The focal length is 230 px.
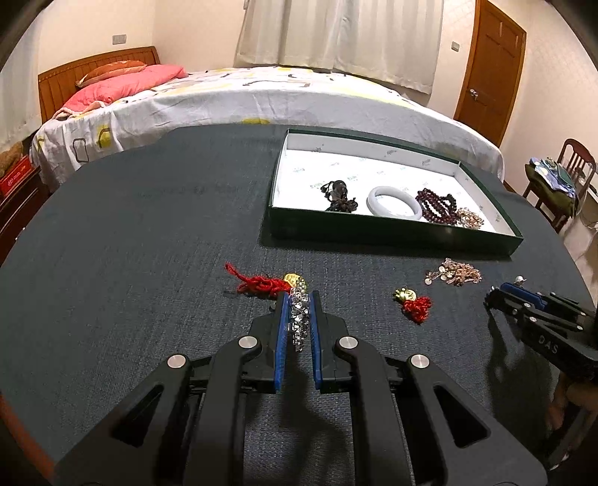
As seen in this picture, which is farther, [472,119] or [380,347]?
[472,119]

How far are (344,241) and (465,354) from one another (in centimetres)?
15.0

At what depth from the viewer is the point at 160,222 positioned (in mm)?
211

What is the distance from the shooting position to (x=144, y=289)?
6.11 inches

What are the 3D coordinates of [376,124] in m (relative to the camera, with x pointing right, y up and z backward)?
(0.204, 0.310, -0.531)

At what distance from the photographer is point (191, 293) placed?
6.29 inches

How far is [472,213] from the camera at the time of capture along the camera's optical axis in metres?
0.260

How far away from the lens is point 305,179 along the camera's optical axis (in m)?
0.287

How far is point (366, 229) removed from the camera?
0.637 feet

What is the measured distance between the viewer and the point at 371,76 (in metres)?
1.445

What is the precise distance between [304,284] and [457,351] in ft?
0.457

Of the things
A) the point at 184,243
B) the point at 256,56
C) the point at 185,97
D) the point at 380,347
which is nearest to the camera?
the point at 380,347

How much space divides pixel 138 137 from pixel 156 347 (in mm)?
696

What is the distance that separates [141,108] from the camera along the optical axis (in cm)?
49.7

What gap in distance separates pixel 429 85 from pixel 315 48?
1040 mm

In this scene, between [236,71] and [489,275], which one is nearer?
[489,275]

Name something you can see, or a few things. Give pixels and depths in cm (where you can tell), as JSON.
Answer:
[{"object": "sparkling rhinestone strand", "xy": [300, 316]}, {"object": "red tassel charm", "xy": [262, 284], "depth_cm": 16.2}, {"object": "chair", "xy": [551, 194]}]

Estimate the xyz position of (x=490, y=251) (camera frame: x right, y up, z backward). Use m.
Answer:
(0.239, -0.012, -0.215)
